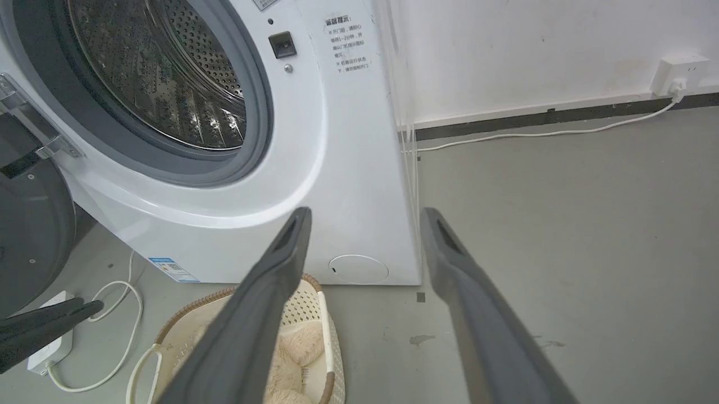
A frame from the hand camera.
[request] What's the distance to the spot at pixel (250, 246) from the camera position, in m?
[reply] Roughly 0.508 metres from the viewpoint.
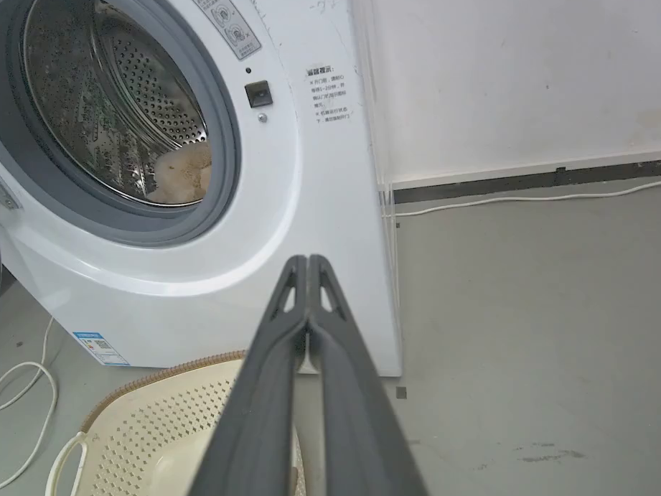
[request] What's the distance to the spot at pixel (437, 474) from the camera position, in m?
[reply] Roughly 0.487 metres from the viewpoint.
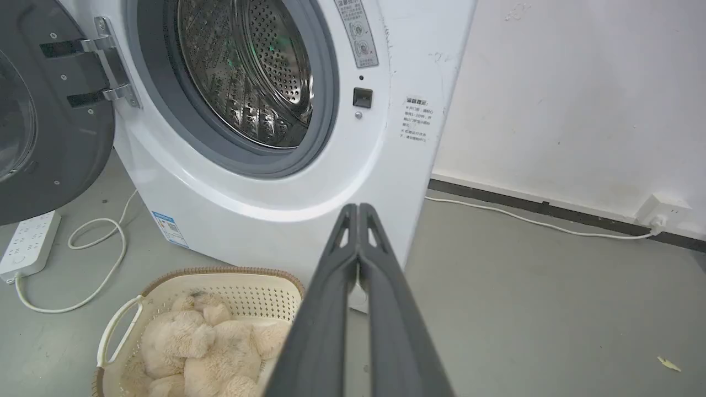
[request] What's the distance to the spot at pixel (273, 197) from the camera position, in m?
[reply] Roughly 0.480 metres from the viewpoint.
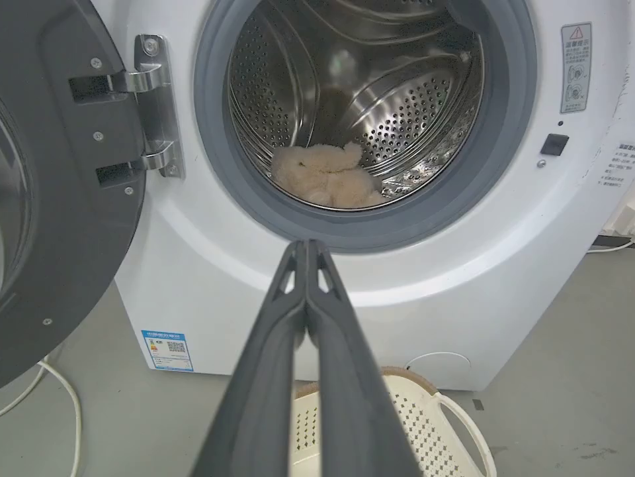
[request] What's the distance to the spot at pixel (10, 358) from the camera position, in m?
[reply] Roughly 0.300 metres from the viewpoint.
